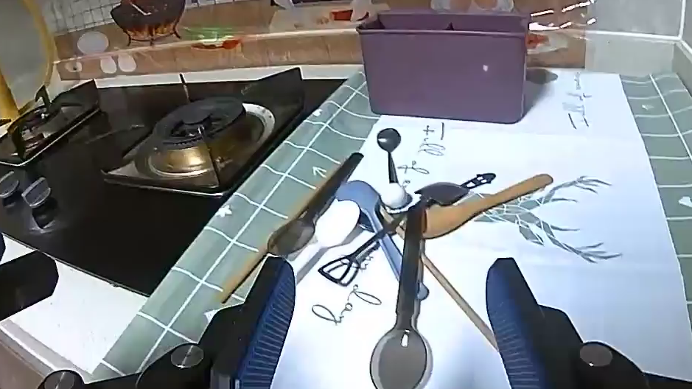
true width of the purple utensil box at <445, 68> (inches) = 7.3
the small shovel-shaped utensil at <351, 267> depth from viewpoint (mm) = 331
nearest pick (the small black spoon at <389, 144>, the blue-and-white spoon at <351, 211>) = blue-and-white spoon
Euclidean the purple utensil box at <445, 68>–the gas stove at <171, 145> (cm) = 31.4
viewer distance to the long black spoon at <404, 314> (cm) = 28.3
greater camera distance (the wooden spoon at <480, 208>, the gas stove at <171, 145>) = gas stove
